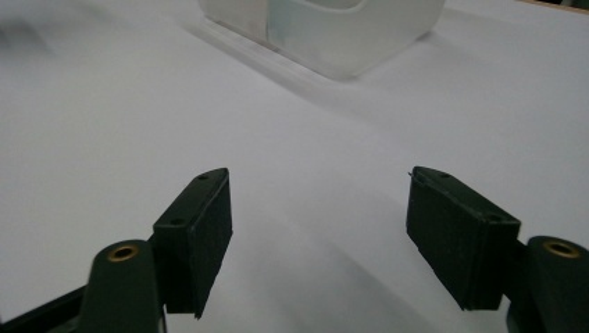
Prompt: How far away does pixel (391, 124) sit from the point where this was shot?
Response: 191mm

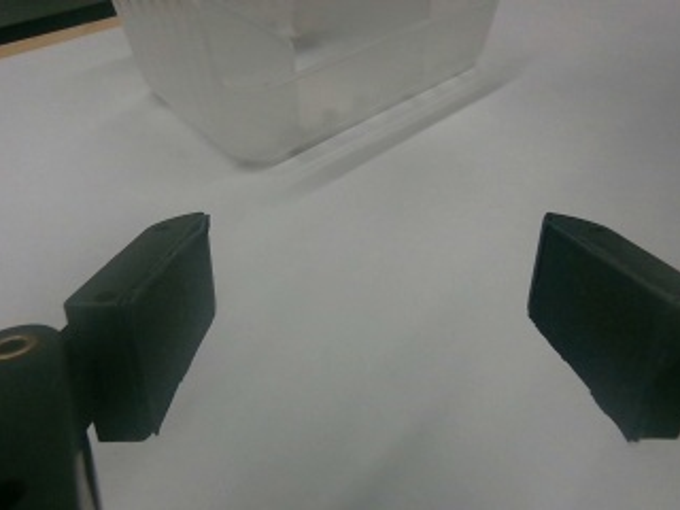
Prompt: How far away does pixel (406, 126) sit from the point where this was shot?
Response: 290mm

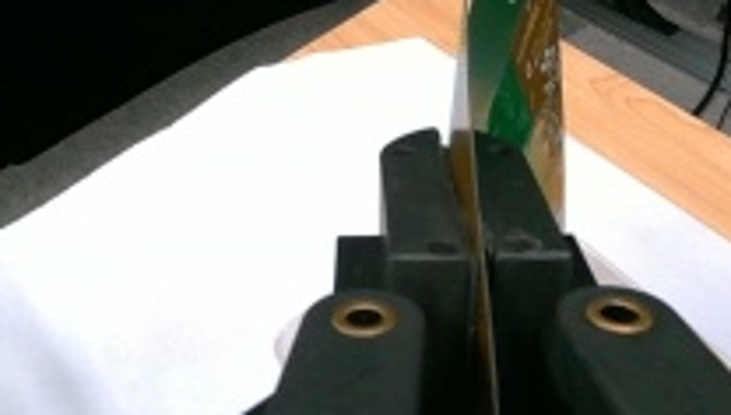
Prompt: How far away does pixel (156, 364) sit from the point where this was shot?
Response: 432mm

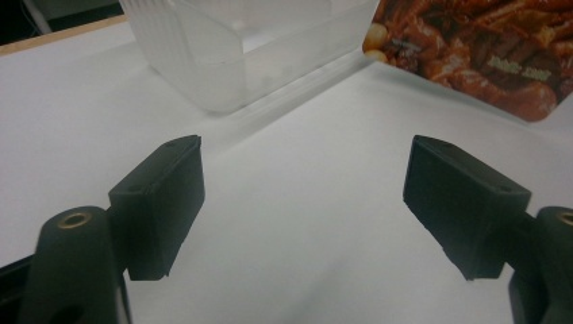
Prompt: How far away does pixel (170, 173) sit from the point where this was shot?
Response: 82mm

